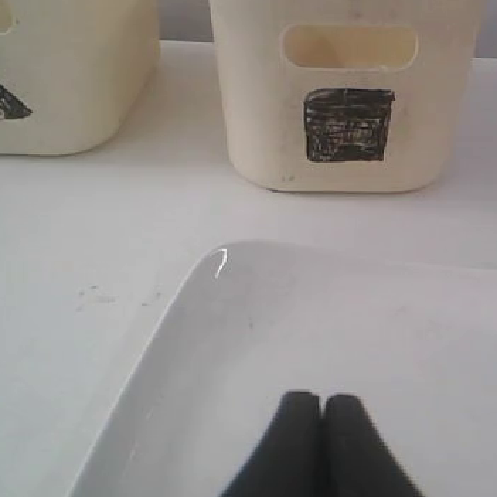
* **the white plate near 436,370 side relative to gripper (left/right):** Right
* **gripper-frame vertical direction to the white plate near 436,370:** Down
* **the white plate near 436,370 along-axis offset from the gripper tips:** 20.8 cm
